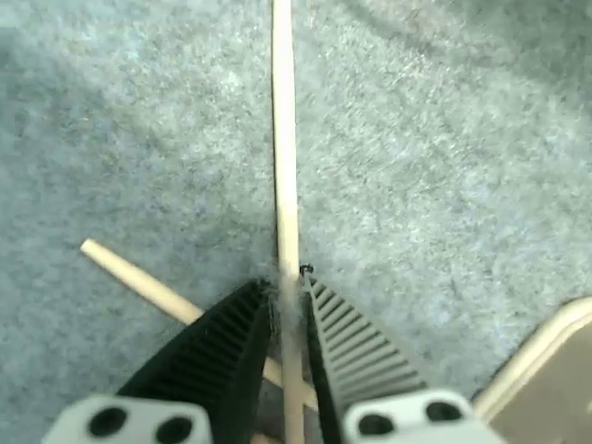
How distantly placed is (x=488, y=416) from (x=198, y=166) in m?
0.115

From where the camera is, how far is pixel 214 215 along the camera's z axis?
0.115m

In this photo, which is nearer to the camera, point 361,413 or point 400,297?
point 361,413

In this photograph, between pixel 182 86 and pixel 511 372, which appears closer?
pixel 182 86

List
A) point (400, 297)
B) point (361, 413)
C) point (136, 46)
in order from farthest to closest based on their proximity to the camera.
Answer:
point (400, 297) → point (136, 46) → point (361, 413)

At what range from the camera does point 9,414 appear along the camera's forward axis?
0.125m

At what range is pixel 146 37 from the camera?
0.104 meters

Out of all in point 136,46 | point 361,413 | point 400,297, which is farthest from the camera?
point 400,297

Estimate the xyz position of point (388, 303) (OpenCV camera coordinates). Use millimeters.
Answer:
(28, 25, 125)

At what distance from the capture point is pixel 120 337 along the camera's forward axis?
12.1 cm

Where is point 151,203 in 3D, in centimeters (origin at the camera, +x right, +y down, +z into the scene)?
(-3.9, -0.5, 11.3)

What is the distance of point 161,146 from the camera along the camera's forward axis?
0.361 ft

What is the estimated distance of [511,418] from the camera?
0.406ft

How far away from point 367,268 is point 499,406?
0.196ft

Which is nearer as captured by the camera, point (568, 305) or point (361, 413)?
point (361, 413)

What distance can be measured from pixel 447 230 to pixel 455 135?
0.088 ft

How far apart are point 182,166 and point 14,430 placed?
3.83 inches

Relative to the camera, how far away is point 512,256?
0.124 m

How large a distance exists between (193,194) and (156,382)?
48 mm

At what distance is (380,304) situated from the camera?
0.125m

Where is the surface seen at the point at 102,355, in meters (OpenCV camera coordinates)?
(-0.056, 0.039, 0.122)

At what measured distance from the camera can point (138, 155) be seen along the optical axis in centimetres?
11.0

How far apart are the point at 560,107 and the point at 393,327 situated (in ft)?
0.255
